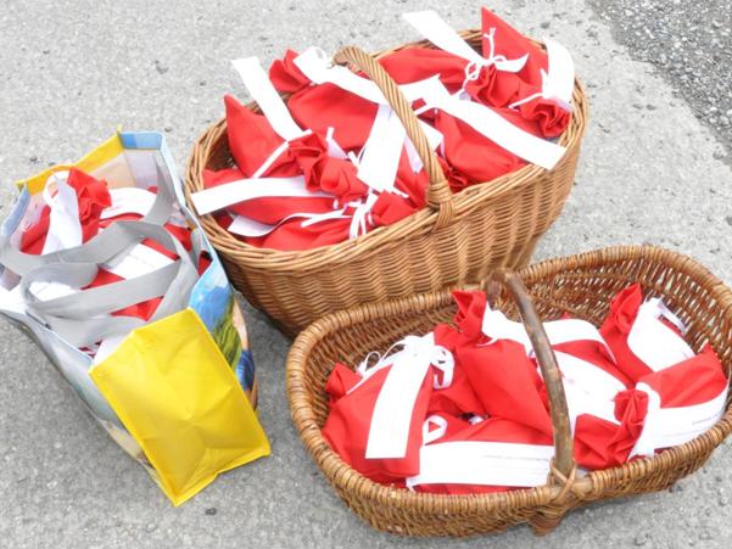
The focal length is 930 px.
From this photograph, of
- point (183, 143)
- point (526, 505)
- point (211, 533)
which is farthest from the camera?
point (183, 143)

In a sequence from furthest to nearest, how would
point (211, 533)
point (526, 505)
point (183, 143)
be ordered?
point (183, 143), point (211, 533), point (526, 505)

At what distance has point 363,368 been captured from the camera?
1.90 m

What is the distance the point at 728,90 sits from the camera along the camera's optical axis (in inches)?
99.6

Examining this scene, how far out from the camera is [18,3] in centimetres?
301

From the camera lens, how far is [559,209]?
197cm

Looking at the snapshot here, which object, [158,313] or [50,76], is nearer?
[158,313]

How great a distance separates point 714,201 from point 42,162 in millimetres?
1757

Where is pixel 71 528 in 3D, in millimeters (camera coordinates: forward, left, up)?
(1858, 572, -497)

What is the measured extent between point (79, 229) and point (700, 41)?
1851mm

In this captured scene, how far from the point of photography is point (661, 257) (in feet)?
6.08

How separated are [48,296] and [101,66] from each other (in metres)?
1.32

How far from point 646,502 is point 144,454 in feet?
3.20

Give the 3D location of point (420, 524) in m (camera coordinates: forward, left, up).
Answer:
(1.61, -0.10, -0.43)

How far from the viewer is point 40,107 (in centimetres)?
270

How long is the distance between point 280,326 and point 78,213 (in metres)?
0.47

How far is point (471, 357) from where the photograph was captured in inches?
67.0

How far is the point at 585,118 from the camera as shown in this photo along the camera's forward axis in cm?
191

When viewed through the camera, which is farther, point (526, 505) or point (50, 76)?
point (50, 76)

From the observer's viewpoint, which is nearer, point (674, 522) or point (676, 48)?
point (674, 522)

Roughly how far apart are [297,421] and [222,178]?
21.3 inches

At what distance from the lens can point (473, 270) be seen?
1.95m

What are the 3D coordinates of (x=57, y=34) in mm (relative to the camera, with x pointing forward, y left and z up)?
(2907, 927, 725)
